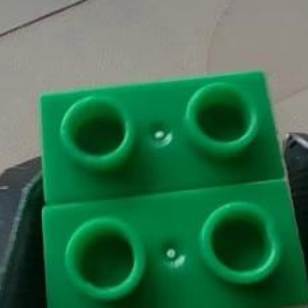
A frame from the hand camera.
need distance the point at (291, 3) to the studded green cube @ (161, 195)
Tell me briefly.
Going straight from the point at (291, 3) to the studded green cube @ (161, 195) covers 3.2 inches.
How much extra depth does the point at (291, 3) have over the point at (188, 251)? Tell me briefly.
The extra depth of the point at (291, 3) over the point at (188, 251) is 2.5 inches.
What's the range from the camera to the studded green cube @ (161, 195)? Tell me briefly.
The studded green cube @ (161, 195) sits 3.2 inches from the camera.
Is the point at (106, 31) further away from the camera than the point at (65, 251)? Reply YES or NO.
YES
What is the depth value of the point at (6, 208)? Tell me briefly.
From where the picture was taken, the point at (6, 208) is about 3.0 inches away.
